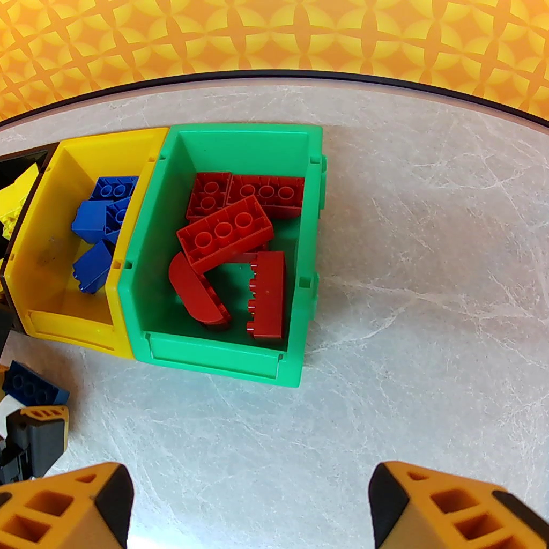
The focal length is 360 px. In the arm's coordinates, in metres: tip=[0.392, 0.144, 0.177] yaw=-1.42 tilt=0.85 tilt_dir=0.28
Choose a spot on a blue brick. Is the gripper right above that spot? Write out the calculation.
Blue brick: at (22, 384)
Where the gripper would land: (277, 441)
Error right in the image ≈ -0.222 m
Error up in the image ≈ 0.034 m
Image right, in the arm's axes = (cos(yaw), sin(yaw)) = (cos(-1.42), sin(-1.42)) = (0.150, -0.989)
Image up, in the arm's axes = (-sin(yaw), cos(yaw)) = (0.989, 0.150)
Move = error right * image right + error up * image up = -0.222 * (0.150, -0.989) + 0.034 * (0.989, 0.150) = (0.000, 0.225) m
Target = tip + move = (0.392, 0.144) + (0.000, 0.225) = (0.392, 0.369) m
Distance to move = sqrt(0.000^2 + 0.225^2) = 0.225 m
Lined up (within 0.02 m)? 0.225 >= 0.02, so no
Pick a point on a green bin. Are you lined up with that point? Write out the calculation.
Green bin: at (165, 336)
Where the gripper would land: (277, 441)
Error right in the image ≈ -0.072 m
Error up in the image ≈ 0.072 m
Image right, in the arm's axes = (cos(yaw), sin(yaw)) = (cos(-1.42), sin(-1.42)) = (0.150, -0.989)
Image up, in the arm's axes = (-sin(yaw), cos(yaw)) = (0.989, 0.150)
Move = error right * image right + error up * image up = -0.072 * (0.150, -0.989) + 0.072 * (0.989, 0.150) = (0.060, 0.082) m
Target = tip + move = (0.392, 0.144) + (0.060, 0.082) = (0.452, 0.226) m
Distance to move = sqrt(0.060^2 + 0.082^2) = 0.102 m
Lined up (within 0.02 m)? 0.102 >= 0.02, so no
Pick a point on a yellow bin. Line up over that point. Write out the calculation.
Yellow bin: at (53, 292)
Where the gripper would land: (277, 441)
Error right in the image ≈ -0.202 m
Error up in the image ≈ 0.123 m
Image right, in the arm's axes = (cos(yaw), sin(yaw)) = (cos(-1.42), sin(-1.42)) = (0.150, -0.989)
Image up, in the arm's axes = (-sin(yaw), cos(yaw)) = (0.989, 0.150)
Move = error right * image right + error up * image up = -0.202 * (0.150, -0.989) + 0.123 * (0.989, 0.150) = (0.091, 0.218) m
Target = tip + move = (0.392, 0.144) + (0.091, 0.218) = (0.483, 0.362) m
Distance to move = sqrt(0.091^2 + 0.218^2) = 0.236 m
Already lined up (within 0.02 m)? 0.236 >= 0.02, so no
